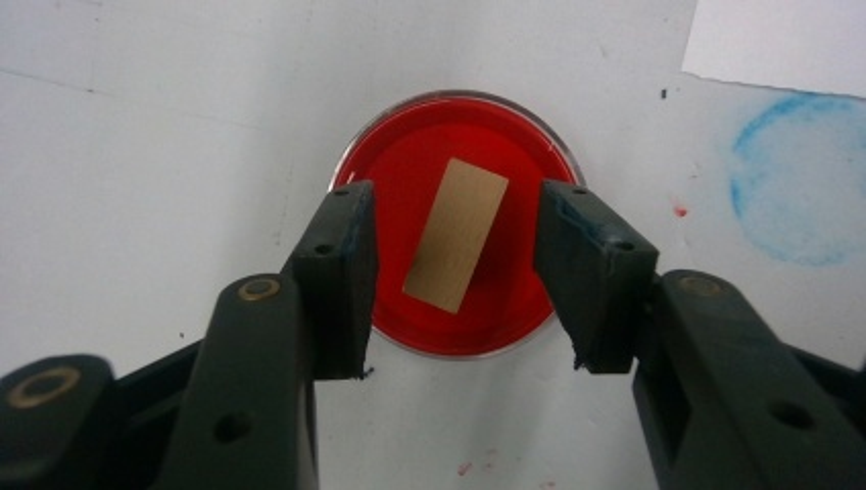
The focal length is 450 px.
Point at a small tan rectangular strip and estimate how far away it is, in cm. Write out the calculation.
Position in the image: (456, 233)
Edge pixels: (428, 302), (479, 169)
Apparent span = sqrt((479 - 428)^2 + (302 - 169)^2) = 142 px
Actual span: about 3.5 cm
Distance from the camera = focal length * actual span / apparent span = 450 * 3.5 / 142 = 11.1 cm
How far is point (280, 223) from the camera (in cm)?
15.5
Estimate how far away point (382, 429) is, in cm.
15.9
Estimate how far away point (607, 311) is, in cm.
7.7
